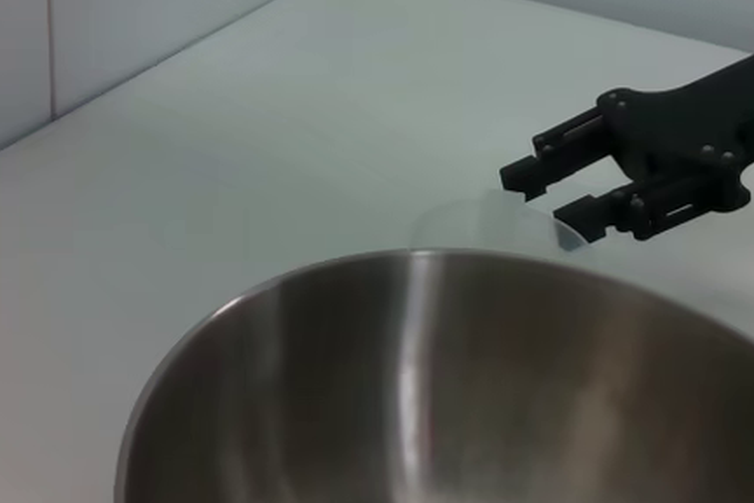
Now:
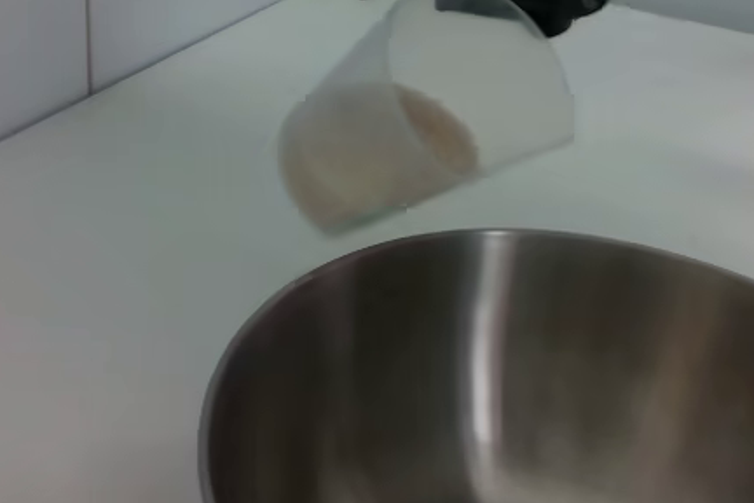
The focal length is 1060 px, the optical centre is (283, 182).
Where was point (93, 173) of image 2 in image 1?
[57, 210]
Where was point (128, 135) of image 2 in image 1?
[94, 165]
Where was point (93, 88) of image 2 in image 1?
[57, 111]
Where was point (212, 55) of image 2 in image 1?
[182, 72]
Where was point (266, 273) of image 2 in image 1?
hidden
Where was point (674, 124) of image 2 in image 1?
hidden
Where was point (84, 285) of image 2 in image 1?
[49, 342]
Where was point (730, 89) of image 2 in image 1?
hidden
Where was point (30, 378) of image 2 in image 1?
out of view
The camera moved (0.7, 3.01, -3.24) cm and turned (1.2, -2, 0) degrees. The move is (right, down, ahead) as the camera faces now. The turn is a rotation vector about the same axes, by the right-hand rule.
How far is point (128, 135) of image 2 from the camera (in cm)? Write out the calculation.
In image 1: (94, 165)
Lens distortion: small
Without the rotation = (94, 165) rotated by (-1.2, 2, 0) degrees = (132, 187)
Parallax in y = 187 - 135 = 52 px
Pixels from centre = 187 - 182 = 5 px
Depth = (focal length * move down - pixels from centre * move ahead) / parallax = (1060 * 3.01 - 5 * (-3.24)) / 52 = (3190.6 - (-16.2)) / 52 = 3206.8 / 52 = 61.7 cm
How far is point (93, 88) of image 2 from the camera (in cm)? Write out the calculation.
In image 1: (57, 111)
Lens distortion: small
Without the rotation = (57, 111) rotated by (-1.2, 2, 0) degrees = (96, 134)
Parallax in y = 134 - 88 = 46 px
Pixels from centre = 134 - 182 = -48 px
Depth = (focal length * move down - pixels from centre * move ahead) / parallax = (1060 * 3.01 - (-48) * (-3.24)) / 46 = (3190.6 - 155.52) / 46 = 3035.08 / 46 = 66.0 cm
